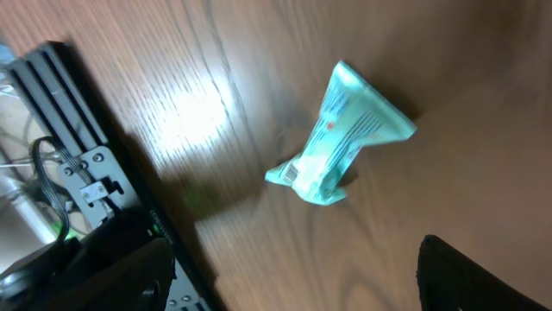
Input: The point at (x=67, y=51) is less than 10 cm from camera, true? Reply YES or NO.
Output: NO
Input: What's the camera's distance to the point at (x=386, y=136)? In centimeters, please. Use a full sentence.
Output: Along the camera's viewing axis, the point at (x=386, y=136) is 23.7 cm out.
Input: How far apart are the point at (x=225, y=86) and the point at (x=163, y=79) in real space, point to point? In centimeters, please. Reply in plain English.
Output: Straight-line distance, the point at (x=225, y=86) to the point at (x=163, y=79): 6.2 cm.
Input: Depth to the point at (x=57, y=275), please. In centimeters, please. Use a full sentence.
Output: The point at (x=57, y=275) lies at roughly 18.8 cm from the camera.
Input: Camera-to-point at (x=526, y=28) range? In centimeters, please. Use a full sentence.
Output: The camera is separated from the point at (x=526, y=28) by 23.3 cm.
